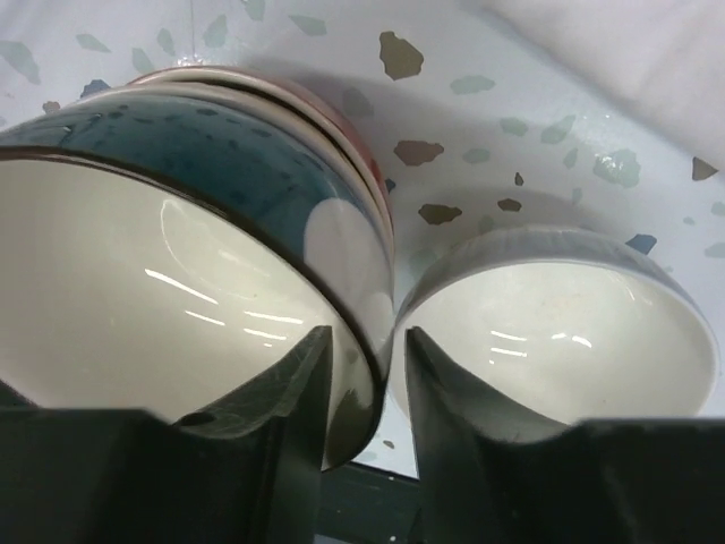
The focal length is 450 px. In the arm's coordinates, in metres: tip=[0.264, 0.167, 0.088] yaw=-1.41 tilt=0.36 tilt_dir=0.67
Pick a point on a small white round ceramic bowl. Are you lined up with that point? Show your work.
Small white round ceramic bowl: pixel (560, 316)
Going straight down, the gripper lands at: (367, 332)
Offset right in the image ≈ 0.085 m
Offset up in the image ≈ -0.043 m (as if seen from straight overhead; perspective puts the point's pixel above the landing spot)
Image right, in the arm's axes = (cos(yaw), sin(yaw)) = (cos(-1.41), sin(-1.41)) = (0.160, -0.987)
Image up, in the arm's axes = (-sin(yaw), cos(yaw)) = (0.987, 0.160)
Move = offset right · image right + offset up · image up = 0.085 · (0.160, -0.987) + (-0.043) · (0.987, 0.160) = (-0.029, -0.091) m
Target = tip + move = (0.264, 0.167) + (-0.029, -0.091) = (0.235, 0.076) m
Distance to move = √((-0.029)² + (-0.091)²) = 0.096 m
Lined up (within 0.02 m)? 0.096 ≥ 0.02, so no
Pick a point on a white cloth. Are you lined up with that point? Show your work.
White cloth: pixel (653, 53)
Going straight down, the gripper lands at: (367, 332)
Offset right in the image ≈ 0.080 m
Offset up in the image ≈ 0.081 m
Image right, in the arm's axes = (cos(yaw), sin(yaw)) = (cos(-1.41), sin(-1.41)) = (0.160, -0.987)
Image up, in the arm's axes = (-sin(yaw), cos(yaw)) = (0.987, 0.160)
Move = offset right · image right + offset up · image up = 0.080 · (0.160, -0.987) + 0.081 · (0.987, 0.160) = (0.093, -0.066) m
Target = tip + move = (0.264, 0.167) + (0.093, -0.066) = (0.357, 0.101) m
Distance to move = √(0.093² + (-0.066)²) = 0.114 m
Lined up (within 0.02 m)? 0.114 ≥ 0.02, so no
